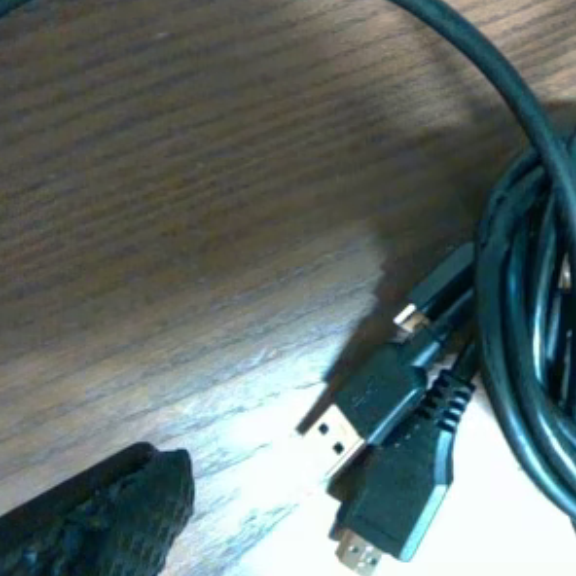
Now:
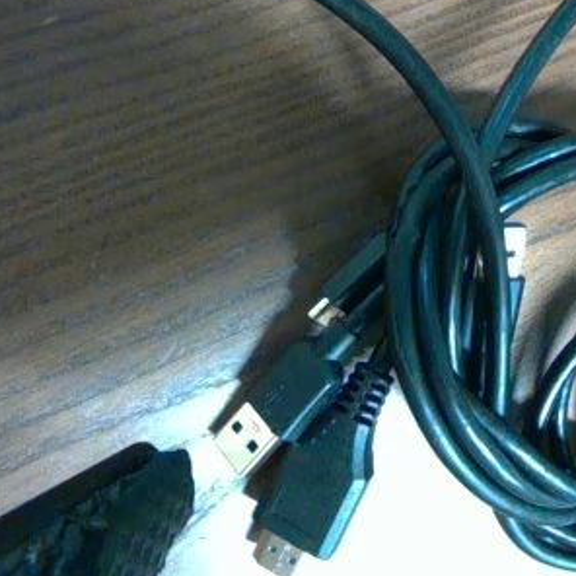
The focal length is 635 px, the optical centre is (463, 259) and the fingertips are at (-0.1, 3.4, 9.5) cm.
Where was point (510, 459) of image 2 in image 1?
out of view
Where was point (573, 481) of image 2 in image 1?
out of view
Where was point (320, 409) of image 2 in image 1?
[404, 414]
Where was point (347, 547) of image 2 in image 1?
[427, 550]
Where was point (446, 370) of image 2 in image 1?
[531, 379]
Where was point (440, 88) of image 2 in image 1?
[530, 97]
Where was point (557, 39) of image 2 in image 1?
out of view
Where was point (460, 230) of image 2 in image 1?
[547, 240]
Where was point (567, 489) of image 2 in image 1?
out of view
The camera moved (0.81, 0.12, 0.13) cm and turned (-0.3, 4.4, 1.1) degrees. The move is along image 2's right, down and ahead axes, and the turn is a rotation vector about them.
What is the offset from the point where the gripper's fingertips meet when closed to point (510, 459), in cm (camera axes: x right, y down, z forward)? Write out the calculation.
Same point in image 1: out of view, so can't triangulate
Depth by eye ≈ 13.9 cm
Right of the camera = (x - centre x) × depth / focal length = (510 - 463) × 13.9 / 635 = 1.0 cm
Down from the camera = (y - centre y) × depth / focal length = (459 - 259) × 13.9 / 635 = 4.4 cm
Offset = (right, down, depth) - fingertips = (1.0, 4.4, 13.9) - (-0.1, 3.4, 9.5) = (1.1, 1.0, 4.4) cm
Between the fingers? no
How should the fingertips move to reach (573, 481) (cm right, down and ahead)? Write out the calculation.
Same point in image 1: out of view, so can't triangulate
Depth by eye ≈ 14.5 cm
Right of the camera = (x - centre x) × depth / focal length = (573 - 463) × 14.5 / 635 = 2.5 cm
Down from the camera = (y - centre y) × depth / focal length = (481 - 259) × 14.5 / 635 = 5.1 cm
Offset = (right, down, depth) - fingertips = (2.5, 5.1, 14.5) - (-0.1, 3.4, 9.5) = (2.6, 1.7, 5.0) cm
Between the fingers? no
